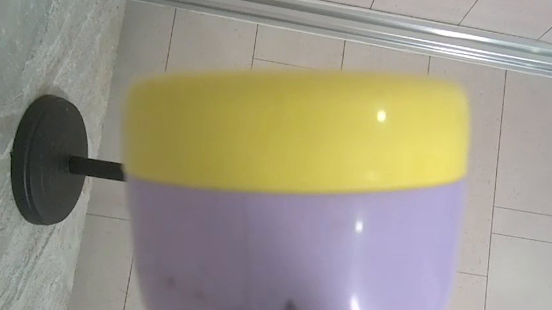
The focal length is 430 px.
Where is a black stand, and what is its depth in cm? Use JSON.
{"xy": [52, 170], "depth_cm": 39.5}
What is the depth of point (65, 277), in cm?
48.3
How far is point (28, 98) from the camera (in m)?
0.368
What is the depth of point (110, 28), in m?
0.515
